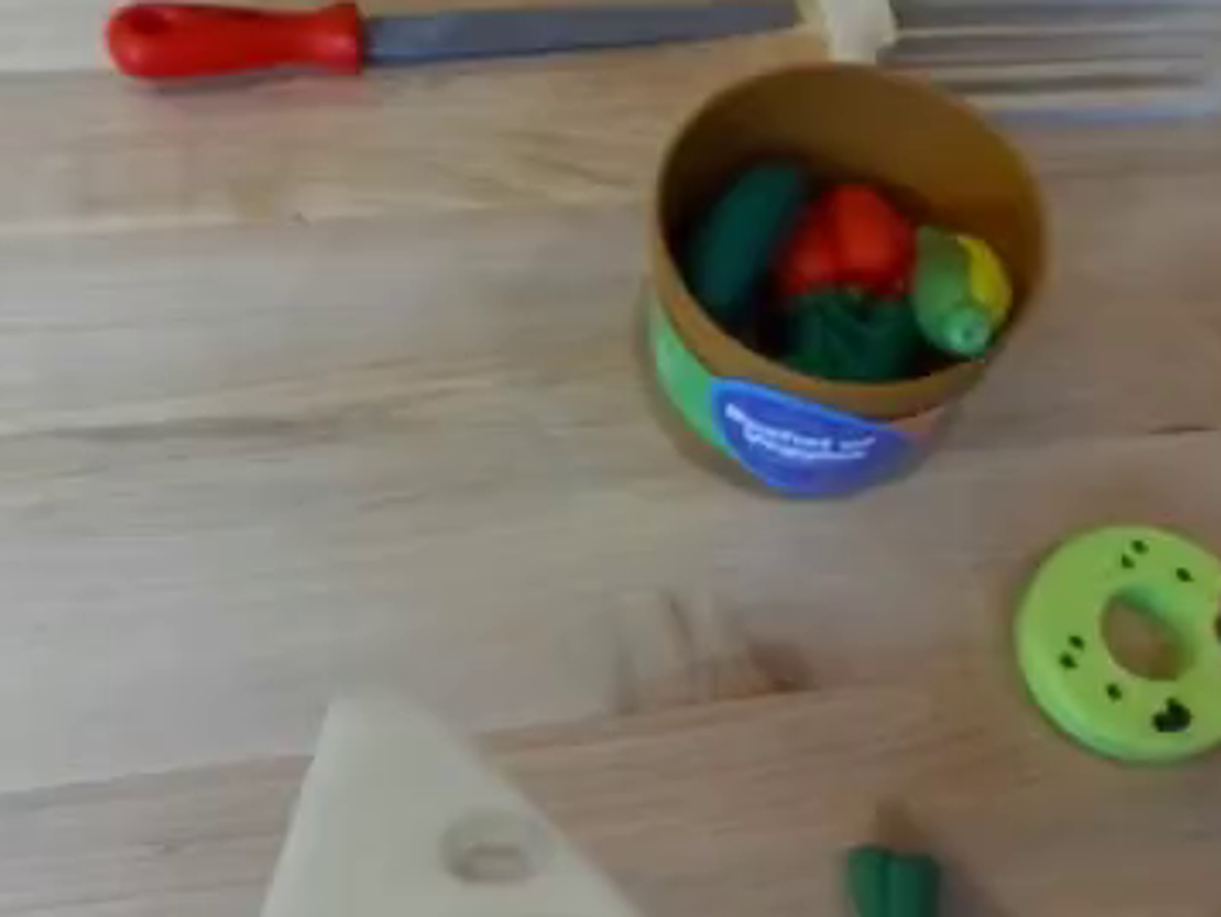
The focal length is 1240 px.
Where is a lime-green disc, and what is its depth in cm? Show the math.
Pixel: (1140, 716)
Opposite edges: (1108, 527), (1147, 760)
Size in pixels = sqrt((1147 - 1108)^2 + (760 - 527)^2) = 236 px
Physical size ≈ 8.7 cm
Depth = focal length * physical size / size in pixels = 1240 * 8.7 / 236 = 45.7 cm
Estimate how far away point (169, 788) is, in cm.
42.0
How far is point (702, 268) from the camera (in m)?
0.435
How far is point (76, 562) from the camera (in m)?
0.451
